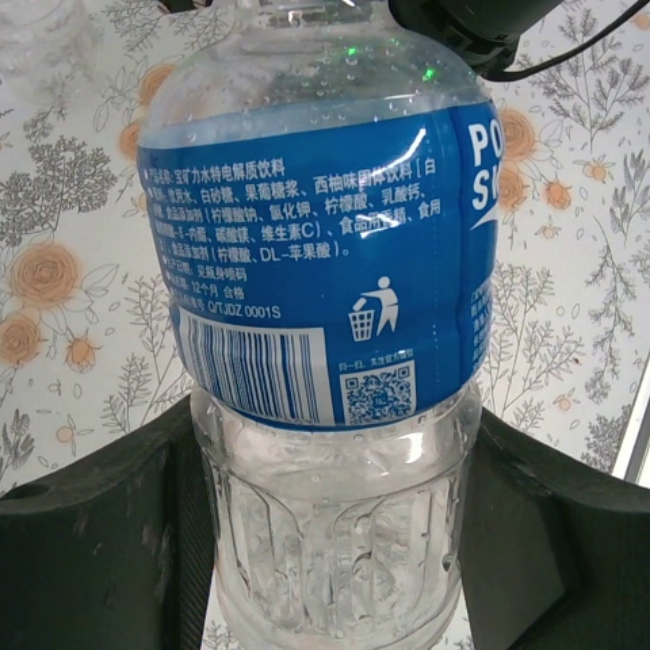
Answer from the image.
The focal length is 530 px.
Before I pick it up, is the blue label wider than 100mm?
nope
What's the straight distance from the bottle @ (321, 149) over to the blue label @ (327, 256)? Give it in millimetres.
Looks like 14mm.
